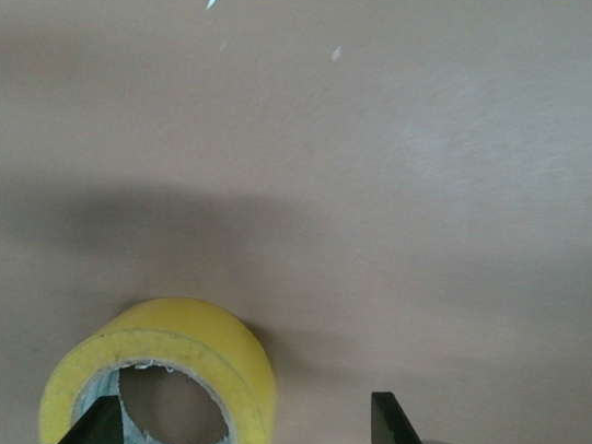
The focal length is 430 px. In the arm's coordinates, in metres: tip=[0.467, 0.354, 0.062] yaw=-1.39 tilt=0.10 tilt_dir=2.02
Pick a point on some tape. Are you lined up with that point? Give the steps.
Tape: at (188, 336)
Going straight down, the gripper lands at: (255, 375)
Gap right in the image ≈ -0.027 m
Gap up in the image ≈ 0.021 m
Image right, in the arm's axes = (cos(yaw), sin(yaw)) = (cos(-1.39), sin(-1.39)) = (0.180, -0.984)
Image up, in the arm's axes = (-sin(yaw), cos(yaw)) = (0.984, 0.180)
Move = gap right · image right + gap up · image up = -0.027 · (0.180, -0.984) + 0.021 · (0.984, 0.180) = (0.016, 0.030) m
Goal = tip + move = (0.467, 0.354) + (0.016, 0.030) = (0.483, 0.384) m
Distance to move = √(0.016² + 0.030²) = 0.034 m
Lined up (within 0.02 m)? 0.034 ≥ 0.02, so no
